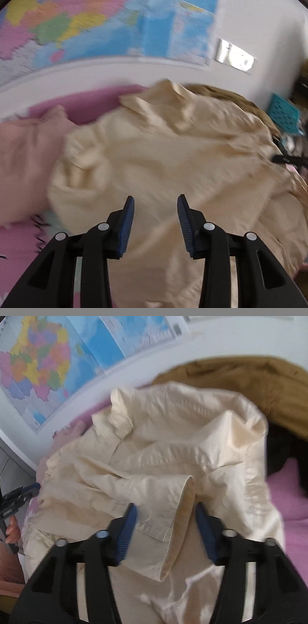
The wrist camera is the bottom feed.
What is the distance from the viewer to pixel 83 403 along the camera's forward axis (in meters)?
0.438

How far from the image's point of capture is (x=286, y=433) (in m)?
0.124

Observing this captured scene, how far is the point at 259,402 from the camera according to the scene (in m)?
0.110

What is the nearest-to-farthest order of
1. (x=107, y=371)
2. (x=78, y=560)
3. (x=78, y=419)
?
(x=78, y=560) → (x=107, y=371) → (x=78, y=419)

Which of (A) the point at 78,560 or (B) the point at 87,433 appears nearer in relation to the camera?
(A) the point at 78,560

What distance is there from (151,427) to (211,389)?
0.118 metres

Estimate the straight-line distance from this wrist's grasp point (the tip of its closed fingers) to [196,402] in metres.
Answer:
0.128

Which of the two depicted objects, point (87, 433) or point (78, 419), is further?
point (78, 419)

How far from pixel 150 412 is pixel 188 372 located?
123 millimetres

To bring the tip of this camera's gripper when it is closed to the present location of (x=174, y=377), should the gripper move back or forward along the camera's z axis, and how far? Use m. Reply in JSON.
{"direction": "forward", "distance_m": 0.112}

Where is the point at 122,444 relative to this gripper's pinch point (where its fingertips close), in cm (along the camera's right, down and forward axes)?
(-7.6, -8.8, 16.8)

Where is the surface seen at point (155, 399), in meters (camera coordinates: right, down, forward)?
(0.001, -0.111, 0.213)

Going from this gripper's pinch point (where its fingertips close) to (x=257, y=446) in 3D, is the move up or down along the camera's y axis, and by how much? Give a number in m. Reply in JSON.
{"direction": "up", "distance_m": 0.061}

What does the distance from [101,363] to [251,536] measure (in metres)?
0.461

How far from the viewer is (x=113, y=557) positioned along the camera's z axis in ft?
0.209

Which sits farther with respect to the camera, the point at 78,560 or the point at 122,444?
the point at 122,444

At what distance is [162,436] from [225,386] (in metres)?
0.116

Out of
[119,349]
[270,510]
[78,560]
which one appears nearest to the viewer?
[78,560]

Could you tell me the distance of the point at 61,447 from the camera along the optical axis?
39.0cm

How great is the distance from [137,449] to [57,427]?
582 millimetres

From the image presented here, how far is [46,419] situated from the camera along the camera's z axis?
0.554m

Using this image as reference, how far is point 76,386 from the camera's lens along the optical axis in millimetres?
379

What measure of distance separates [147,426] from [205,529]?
0.199 metres

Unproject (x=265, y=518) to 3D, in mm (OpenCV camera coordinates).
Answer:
(86, 39, 85)

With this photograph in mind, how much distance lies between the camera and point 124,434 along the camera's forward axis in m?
0.304

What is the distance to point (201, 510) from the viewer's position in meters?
0.102

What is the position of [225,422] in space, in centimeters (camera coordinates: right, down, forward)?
(6.4, -4.3, 11.6)
